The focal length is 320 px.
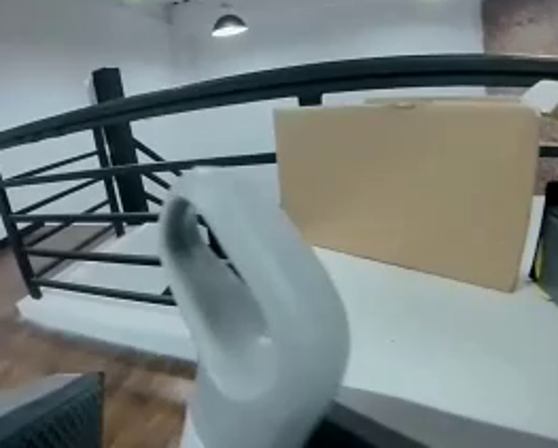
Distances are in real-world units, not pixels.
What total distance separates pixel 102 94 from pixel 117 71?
21.2cm

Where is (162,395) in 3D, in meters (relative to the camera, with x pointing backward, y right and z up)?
(-1.006, -0.390, -0.622)

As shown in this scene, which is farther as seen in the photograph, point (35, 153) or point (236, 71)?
point (236, 71)

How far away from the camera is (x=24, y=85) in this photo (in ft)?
7.77

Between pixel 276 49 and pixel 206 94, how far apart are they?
17.851 feet

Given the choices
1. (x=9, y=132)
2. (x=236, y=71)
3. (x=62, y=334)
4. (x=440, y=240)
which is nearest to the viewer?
(x=440, y=240)

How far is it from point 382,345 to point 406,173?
130 mm

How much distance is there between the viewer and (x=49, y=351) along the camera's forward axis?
115.1 centimetres

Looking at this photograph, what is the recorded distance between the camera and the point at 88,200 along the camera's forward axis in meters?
3.32

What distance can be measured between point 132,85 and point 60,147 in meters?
1.84

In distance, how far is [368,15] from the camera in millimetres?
5135

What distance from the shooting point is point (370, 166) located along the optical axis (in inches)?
10.67

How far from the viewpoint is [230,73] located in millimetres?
5759

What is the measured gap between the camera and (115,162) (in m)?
2.06

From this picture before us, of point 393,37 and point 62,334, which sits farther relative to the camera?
point 393,37

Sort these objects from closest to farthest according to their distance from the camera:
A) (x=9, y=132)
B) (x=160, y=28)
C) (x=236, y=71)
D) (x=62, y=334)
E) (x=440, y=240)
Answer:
(x=440, y=240) → (x=9, y=132) → (x=62, y=334) → (x=160, y=28) → (x=236, y=71)

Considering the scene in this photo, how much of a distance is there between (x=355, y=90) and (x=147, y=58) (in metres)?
5.04

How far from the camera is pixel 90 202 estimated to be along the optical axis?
3340mm

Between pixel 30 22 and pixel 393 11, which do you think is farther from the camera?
pixel 393 11

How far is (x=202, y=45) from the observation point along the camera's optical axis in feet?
18.36

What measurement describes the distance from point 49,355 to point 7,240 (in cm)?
197.9

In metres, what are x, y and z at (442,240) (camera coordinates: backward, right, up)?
(-0.255, 0.130, -0.013)

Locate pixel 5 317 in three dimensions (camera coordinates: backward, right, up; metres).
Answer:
(-1.332, -1.505, -0.549)
